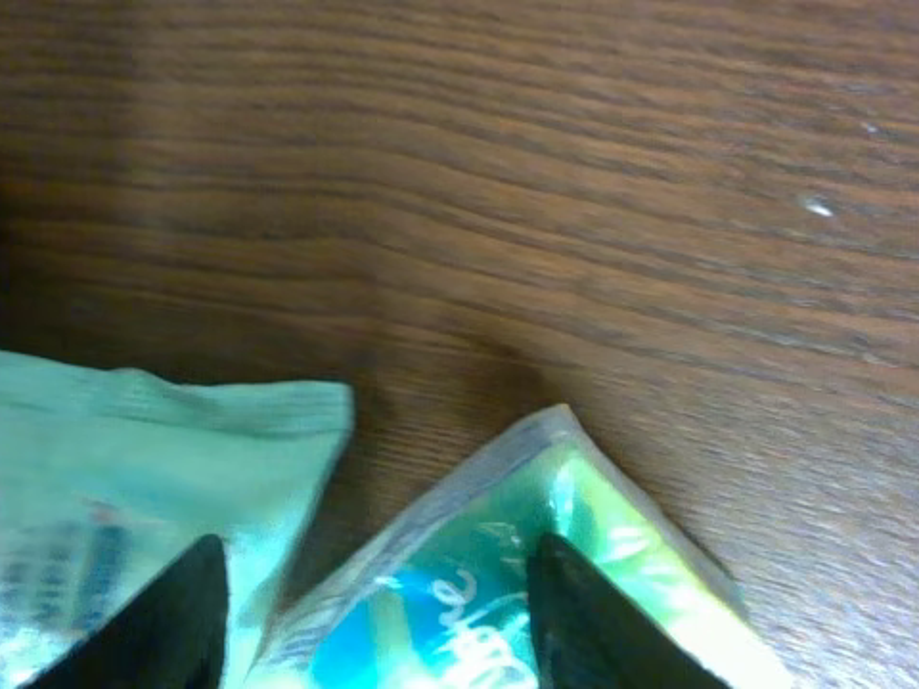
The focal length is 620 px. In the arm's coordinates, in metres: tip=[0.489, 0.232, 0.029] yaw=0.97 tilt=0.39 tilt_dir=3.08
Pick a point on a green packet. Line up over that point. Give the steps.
Green packet: at (433, 594)
Going straight down, the gripper lands at: (379, 551)
Offset right in the picture ≈ 0.009 m
Offset up in the picture ≈ -0.006 m
Picture right, in the arm's axes = (cos(yaw), sin(yaw)) = (cos(0.97), sin(0.97)) = (0.565, 0.825)
Picture up, in the arm's axes = (-sin(yaw), cos(yaw)) = (-0.825, 0.565)
Move = offset right * picture right + offset up * picture up = 0.009 * (0.565, 0.825) + (-0.006) * (-0.825, 0.565) = (0.010, 0.004) m
Goal = tip + move = (0.489, 0.232) + (0.010, 0.004) = (0.499, 0.236) m
Length of the move = sqrt(0.010^2 + 0.004^2) = 0.011 m
Already lined up (within 0.02 m)? 0.011 < 0.02, so yes
